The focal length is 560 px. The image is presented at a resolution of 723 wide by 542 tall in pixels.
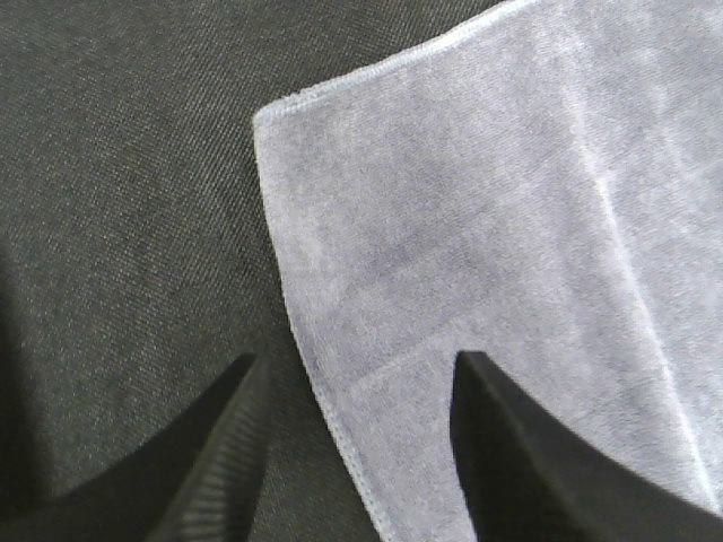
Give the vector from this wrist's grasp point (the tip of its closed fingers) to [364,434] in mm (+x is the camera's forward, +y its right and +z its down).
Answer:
(89, 2, 39)

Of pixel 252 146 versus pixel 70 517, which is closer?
pixel 70 517

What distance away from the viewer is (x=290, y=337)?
0.218 meters

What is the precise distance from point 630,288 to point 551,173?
0.054m

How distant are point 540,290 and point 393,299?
5.7 cm

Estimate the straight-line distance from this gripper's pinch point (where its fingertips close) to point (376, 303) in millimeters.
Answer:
99

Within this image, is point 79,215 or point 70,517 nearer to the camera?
point 70,517

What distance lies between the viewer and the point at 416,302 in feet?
0.719

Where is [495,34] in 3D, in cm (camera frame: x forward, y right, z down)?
(23.9, 5.8, -9.0)

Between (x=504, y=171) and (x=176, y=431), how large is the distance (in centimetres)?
17.8

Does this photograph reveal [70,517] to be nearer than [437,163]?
Yes

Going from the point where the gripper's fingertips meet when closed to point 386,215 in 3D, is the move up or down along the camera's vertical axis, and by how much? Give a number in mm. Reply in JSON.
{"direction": "up", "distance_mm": 44}

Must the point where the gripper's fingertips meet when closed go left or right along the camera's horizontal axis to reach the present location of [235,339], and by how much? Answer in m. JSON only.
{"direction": "left", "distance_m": 0.048}

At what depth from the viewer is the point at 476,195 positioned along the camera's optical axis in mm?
227

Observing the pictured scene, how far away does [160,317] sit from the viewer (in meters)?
0.220

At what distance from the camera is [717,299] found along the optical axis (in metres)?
0.216

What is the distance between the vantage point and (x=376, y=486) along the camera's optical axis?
20.6 cm

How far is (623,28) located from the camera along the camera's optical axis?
0.785ft

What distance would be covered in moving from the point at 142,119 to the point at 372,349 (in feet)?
0.445

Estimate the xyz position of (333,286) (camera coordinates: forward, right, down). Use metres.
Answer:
(0.221, -0.010, 0.016)

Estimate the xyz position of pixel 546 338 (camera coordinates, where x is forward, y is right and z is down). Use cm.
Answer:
(21.5, 7.2, 3.5)

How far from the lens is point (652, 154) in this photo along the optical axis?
0.749 feet

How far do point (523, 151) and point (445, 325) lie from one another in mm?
79

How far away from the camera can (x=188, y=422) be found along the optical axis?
3.44 inches

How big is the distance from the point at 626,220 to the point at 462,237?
0.213 ft
